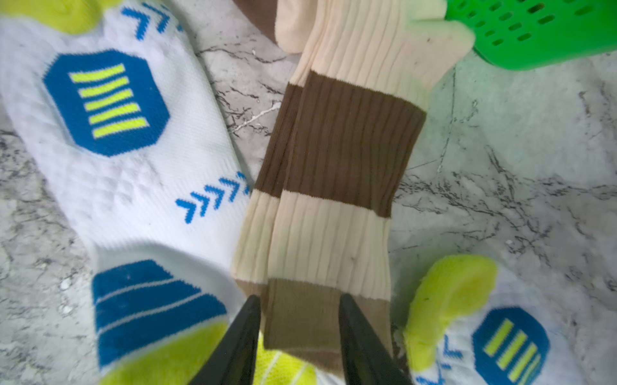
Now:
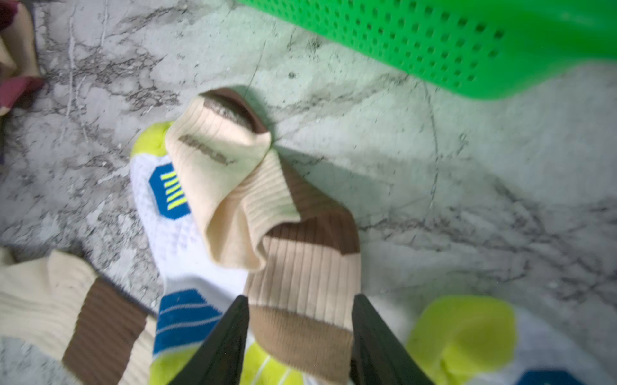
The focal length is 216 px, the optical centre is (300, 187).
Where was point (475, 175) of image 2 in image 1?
[477, 143]
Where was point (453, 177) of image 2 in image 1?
[461, 143]
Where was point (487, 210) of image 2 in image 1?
[480, 178]
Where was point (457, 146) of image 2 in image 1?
[469, 111]
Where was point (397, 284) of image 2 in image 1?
[399, 245]
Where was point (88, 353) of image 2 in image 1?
out of view
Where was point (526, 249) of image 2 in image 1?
[499, 213]
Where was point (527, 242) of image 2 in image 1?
[501, 207]
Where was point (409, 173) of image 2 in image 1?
[425, 133]
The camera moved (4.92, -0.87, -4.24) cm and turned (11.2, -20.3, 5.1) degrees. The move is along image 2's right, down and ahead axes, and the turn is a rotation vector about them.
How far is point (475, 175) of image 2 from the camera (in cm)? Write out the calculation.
Match in image 1: (477, 143)
Lens distortion: small
Without the rotation = (477, 143) rotated by (-11.2, 20.3, -5.1) degrees = (649, 148)
Disparity in x = 649 - 475 = 174 px
Pixels from centre = 649 - 300 = 349 px
Depth = (focal length * move right - pixels from centre * move ahead) / disparity = (216 * 4.92 - 349 * (-4.24)) / 174 = (1062.72 - (-1479.76)) / 174 = 2542.48 / 174 = 14.6 cm
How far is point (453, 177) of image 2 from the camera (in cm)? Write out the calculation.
Match in image 1: (461, 143)
Lens distortion: small
Without the rotation = (461, 143) rotated by (-11.2, 20.3, -5.1) degrees = (616, 152)
Disparity in x = 616 - 453 = 163 px
Pixels from centre = 616 - 300 = 316 px
Depth = (focal length * move right - pixels from centre * move ahead) / disparity = (216 * 4.92 - 316 * (-4.24)) / 163 = (1062.72 - (-1339.84)) / 163 = 2402.56 / 163 = 14.7 cm
